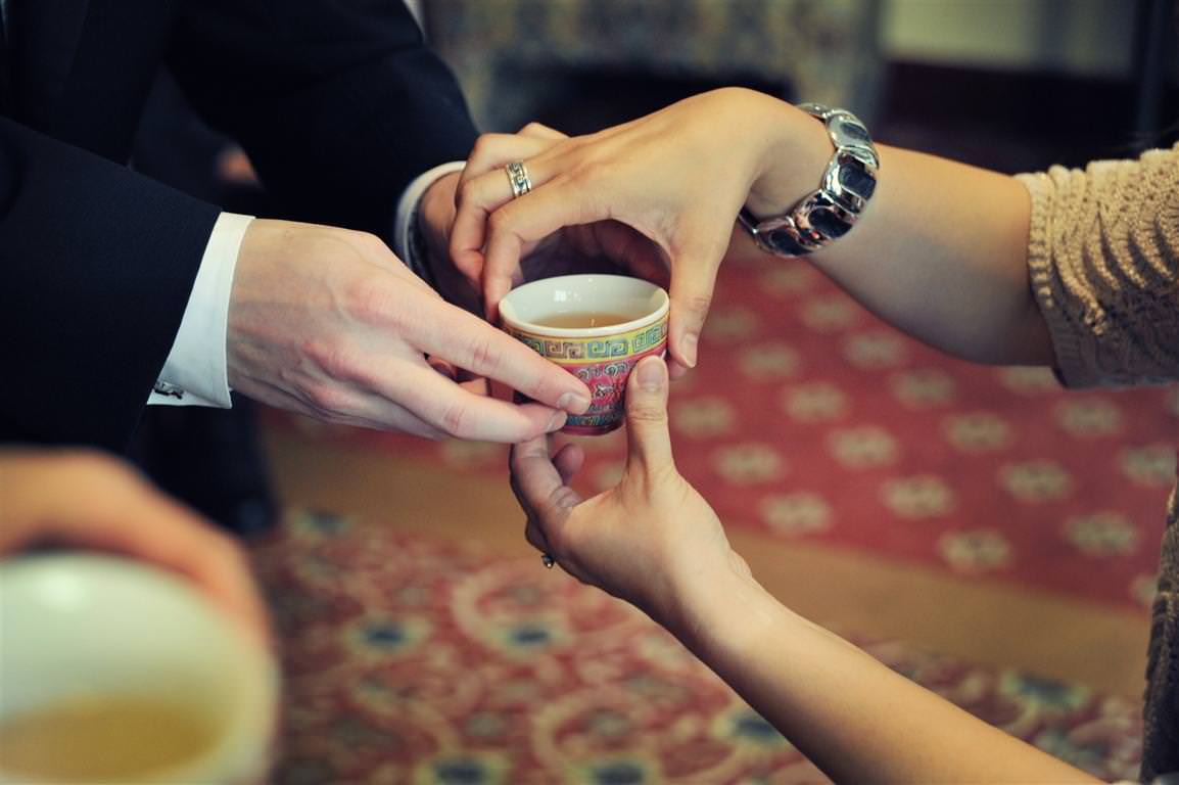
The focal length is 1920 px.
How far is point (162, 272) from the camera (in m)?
0.69
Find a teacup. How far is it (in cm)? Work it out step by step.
Location: (591, 335)
Edges: (534, 281), (629, 372)
Span in the image = √((629 - 534)² + (372 - 281)²) = 132 px
True span ≈ 5.1 cm
Depth = focal length · true span / span in the image = 1920 · 5.1 / 132 = 74.2 cm
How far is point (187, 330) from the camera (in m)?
0.70
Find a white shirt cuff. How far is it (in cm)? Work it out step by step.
Location: (204, 325)
Edges: (185, 403), (230, 213)
Span in the image = √((230 - 185)² + (403 - 213)²) = 195 px
True span ≈ 7.2 cm
Depth = focal length · true span / span in the image = 1920 · 7.2 / 195 = 70.9 cm
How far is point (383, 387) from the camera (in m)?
0.71
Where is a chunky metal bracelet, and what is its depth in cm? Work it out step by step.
Location: (829, 193)
Edges: (782, 255), (866, 129)
Span in the image = √((866 - 782)² + (255 - 129)²) = 151 px
True span ≈ 6.4 cm
Depth = focal length · true span / span in the image = 1920 · 6.4 / 151 = 81.4 cm
